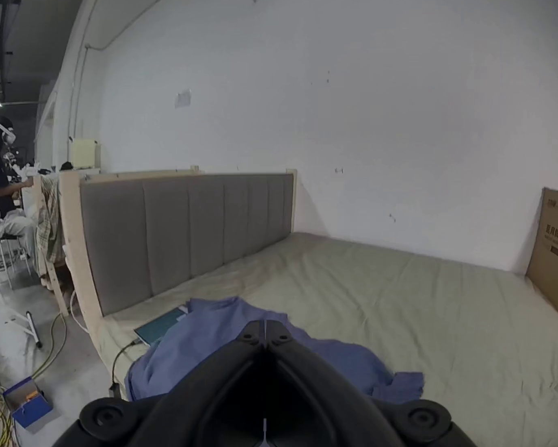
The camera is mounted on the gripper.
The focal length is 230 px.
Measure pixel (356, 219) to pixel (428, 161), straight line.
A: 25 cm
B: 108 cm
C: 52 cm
C: 52 cm
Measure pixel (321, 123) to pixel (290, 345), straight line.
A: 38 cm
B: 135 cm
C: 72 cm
B: 135 cm
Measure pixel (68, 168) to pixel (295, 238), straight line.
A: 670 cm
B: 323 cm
B: 323 cm
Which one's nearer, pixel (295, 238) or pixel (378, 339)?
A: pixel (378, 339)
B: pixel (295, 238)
A: pixel (378, 339)
